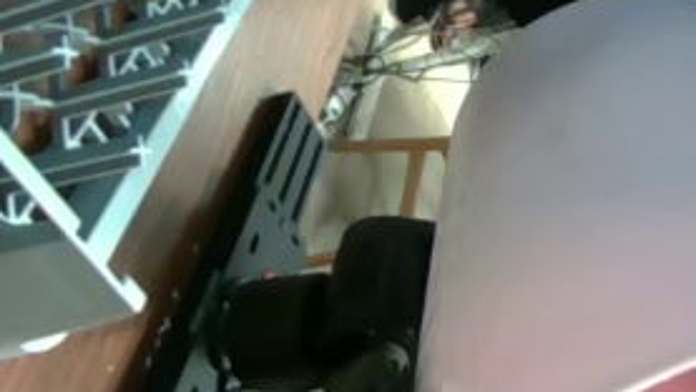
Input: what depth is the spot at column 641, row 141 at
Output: about 3.4 in
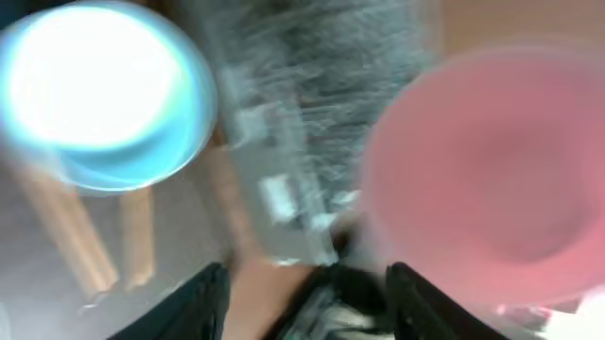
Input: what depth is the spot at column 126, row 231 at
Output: about 10.1 in
